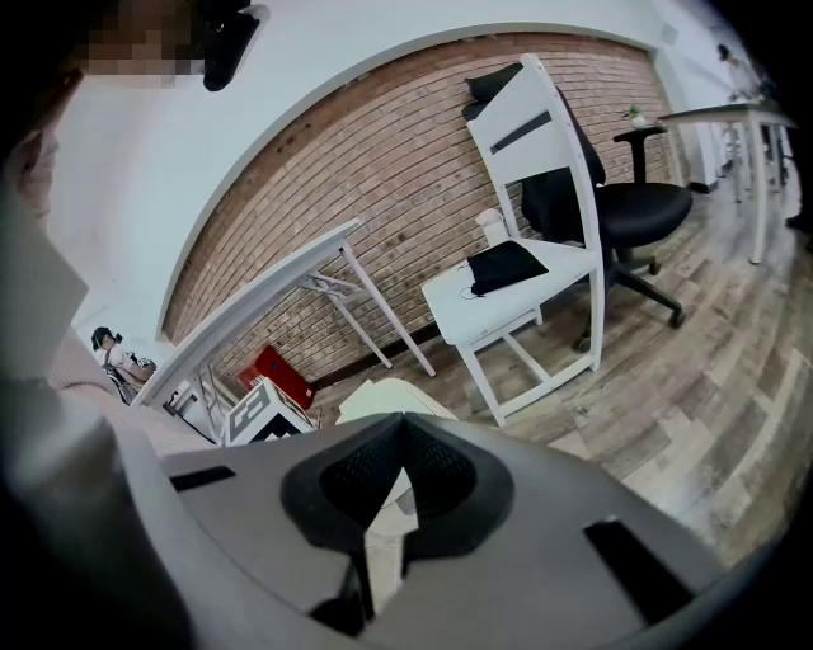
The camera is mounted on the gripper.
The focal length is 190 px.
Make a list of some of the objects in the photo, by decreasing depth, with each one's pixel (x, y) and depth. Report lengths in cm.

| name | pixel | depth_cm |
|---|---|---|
| red box | [269, 364] | 116.0 |
| black cloth pouch | [507, 263] | 43.0 |
| white box | [267, 414] | 12.2 |

